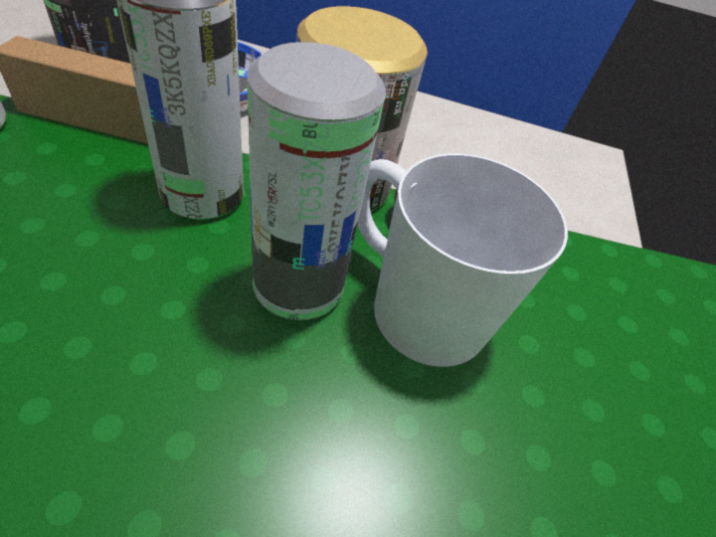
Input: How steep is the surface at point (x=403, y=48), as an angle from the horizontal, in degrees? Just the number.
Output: 0
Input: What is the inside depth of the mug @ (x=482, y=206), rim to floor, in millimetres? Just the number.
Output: 83
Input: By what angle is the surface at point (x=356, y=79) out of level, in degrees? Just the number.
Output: 0
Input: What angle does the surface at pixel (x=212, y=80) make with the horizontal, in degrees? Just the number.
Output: 90
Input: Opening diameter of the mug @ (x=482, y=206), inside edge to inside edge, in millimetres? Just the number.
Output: 77
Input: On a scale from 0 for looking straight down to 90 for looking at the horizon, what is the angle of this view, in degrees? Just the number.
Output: 41
